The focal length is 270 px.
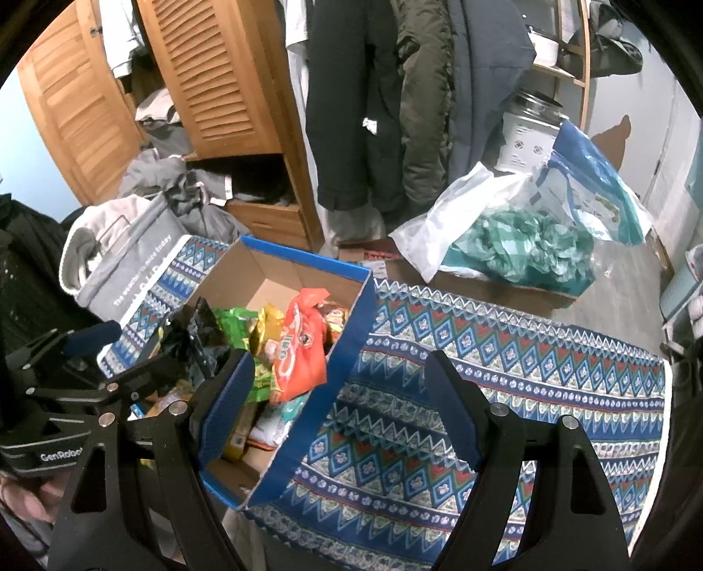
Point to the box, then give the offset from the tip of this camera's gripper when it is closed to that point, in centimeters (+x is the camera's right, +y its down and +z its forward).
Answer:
(303, 255), offset (-4.9, -7.4, 22.2)

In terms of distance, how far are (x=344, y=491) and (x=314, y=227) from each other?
0.819 meters

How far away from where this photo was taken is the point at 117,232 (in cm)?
48.0

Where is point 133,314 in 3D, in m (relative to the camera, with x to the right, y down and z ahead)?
(-0.470, 0.069, 0.485)

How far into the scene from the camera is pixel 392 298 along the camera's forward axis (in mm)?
404

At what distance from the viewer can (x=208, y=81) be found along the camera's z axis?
20.73 inches

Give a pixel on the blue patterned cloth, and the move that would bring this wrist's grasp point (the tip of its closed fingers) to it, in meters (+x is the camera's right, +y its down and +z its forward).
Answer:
(505, 374), offset (0.231, 0.089, 0.185)

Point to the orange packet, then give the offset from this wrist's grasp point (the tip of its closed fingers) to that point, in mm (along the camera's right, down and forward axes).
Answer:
(303,352), offset (-37, 31, 133)

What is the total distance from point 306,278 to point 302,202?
0.493 metres

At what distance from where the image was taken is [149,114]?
2.297 feet

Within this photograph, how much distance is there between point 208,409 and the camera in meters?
0.072

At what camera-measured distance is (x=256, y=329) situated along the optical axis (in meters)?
0.337

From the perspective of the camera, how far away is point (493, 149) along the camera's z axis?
0.501 m

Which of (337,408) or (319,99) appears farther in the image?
(319,99)

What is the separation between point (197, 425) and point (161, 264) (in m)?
0.652

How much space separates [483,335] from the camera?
1.131 feet

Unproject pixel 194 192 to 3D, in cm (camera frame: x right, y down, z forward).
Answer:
(-54.0, -34.0, 86.3)

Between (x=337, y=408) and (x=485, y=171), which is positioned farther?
(x=485, y=171)

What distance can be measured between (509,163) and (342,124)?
0.428m
